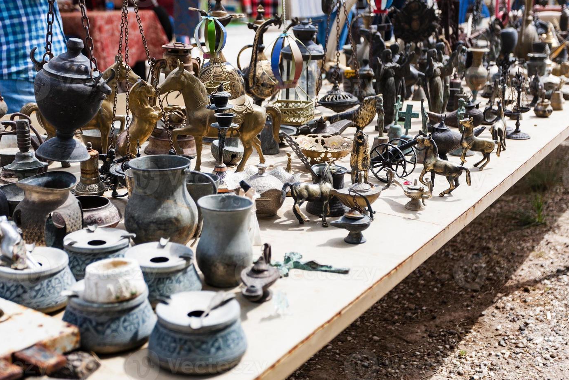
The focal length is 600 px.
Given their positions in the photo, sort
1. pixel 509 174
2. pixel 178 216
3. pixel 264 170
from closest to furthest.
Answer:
pixel 178 216, pixel 264 170, pixel 509 174

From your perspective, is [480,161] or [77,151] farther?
[480,161]

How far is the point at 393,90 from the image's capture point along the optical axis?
12.3 feet

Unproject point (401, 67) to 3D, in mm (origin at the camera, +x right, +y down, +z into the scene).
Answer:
(807, -842, 4117)

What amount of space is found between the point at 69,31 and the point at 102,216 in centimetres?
390

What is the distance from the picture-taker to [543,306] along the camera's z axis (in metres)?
3.65

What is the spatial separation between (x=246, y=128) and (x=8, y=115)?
156cm

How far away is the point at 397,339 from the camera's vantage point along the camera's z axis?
3280mm

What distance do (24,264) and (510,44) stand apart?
4594 mm

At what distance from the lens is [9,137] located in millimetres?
3010

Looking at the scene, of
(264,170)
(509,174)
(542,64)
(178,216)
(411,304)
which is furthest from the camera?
(542,64)

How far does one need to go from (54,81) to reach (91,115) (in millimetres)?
187

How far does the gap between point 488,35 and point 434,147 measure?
12.9 ft

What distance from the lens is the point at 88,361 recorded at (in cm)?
139

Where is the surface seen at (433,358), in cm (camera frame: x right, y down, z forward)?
(78, 88, 311)

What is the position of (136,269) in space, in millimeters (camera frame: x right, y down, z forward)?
(-371, 199, 1488)

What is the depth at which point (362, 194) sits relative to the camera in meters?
2.31

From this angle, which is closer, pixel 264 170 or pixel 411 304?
pixel 264 170

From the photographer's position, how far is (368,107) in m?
3.36

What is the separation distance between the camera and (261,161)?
10.1ft

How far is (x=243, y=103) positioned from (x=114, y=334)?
1638 millimetres

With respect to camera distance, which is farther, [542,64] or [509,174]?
[542,64]

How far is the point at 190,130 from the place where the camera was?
2.82 meters
